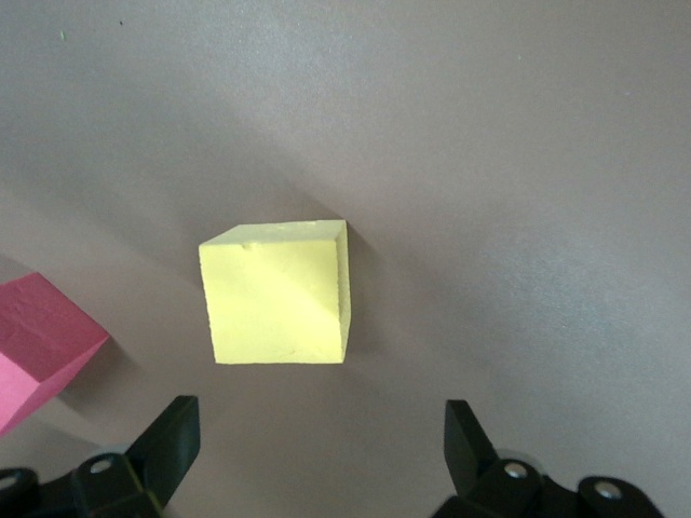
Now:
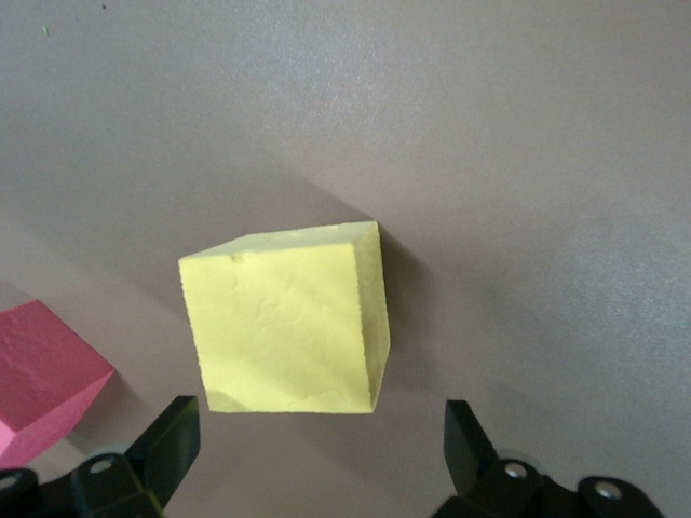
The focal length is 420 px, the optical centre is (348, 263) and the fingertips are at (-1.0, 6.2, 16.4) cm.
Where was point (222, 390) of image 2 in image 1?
[228, 347]
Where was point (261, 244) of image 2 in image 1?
[259, 235]
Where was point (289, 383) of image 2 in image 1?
[281, 342]
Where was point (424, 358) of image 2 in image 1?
[377, 326]
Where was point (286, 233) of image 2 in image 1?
[274, 226]
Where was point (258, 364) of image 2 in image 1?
[258, 327]
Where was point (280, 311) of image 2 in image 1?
[277, 288]
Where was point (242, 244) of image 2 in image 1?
[243, 234]
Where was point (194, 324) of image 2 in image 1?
[209, 295]
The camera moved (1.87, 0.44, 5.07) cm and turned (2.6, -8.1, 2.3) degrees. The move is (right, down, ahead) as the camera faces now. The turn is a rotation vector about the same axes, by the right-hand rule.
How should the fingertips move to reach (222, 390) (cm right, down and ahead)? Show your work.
Same point in image 1: (228, 347)
Lens distortion: small
With the camera's turn undone = (228, 347) rotated by (-2.6, 8.1, -2.3) degrees = (293, 368)
Shift in x = 293 - 222 = 71 px
Pixels from centre = 293 - 348 = -55 px
Depth = (focal length * move right - pixels from centre * move ahead) / shift = (420 * 1.87 - (-55) * 5.07) / 71 = (785.4 - (-278.85)) / 71 = 1064.25 / 71 = 15.0 cm
Right of the camera = (x - centre x) * depth / focal length = (222 - 348) * 15.0 / 420 = -4.5 cm
Down from the camera = (y - centre y) * depth / focal length = (390 - 263) * 15.0 / 420 = 4.5 cm
From the fingertips = (right, down, depth) - fingertips = (-4.5, 4.5, 15.0) - (-1.0, 6.2, 16.4) = (-3.5, -1.7, -1.4) cm
Between the fingers? no
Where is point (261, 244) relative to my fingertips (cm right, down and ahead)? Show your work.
Same point in image 1: (259, 235)
Lens distortion: small
With the camera's turn undone = (259, 235) rotated by (-2.6, 8.1, -2.3) degrees = (319, 257)
Shift in x = 319 - 261 = 58 px
Pixels from centre = 319 - 348 = -29 px
Depth = (focal length * move right - pixels from centre * move ahead) / shift = (420 * 1.87 - (-29) * 5.07) / 58 = (785.4 - (-147.03)) / 58 = 932.43 / 58 = 16.1 cm
Right of the camera = (x - centre x) * depth / focal length = (261 - 348) * 16.1 / 420 = -3.3 cm
Down from the camera = (y - centre y) * depth / focal length = (244 - 263) * 16.1 / 420 = -0.7 cm
From the fingertips = (right, down, depth) - fingertips = (-3.3, -0.7, 16.1) - (-1.0, 6.2, 16.4) = (-2.3, -6.9, -0.3) cm
Between the fingers? no
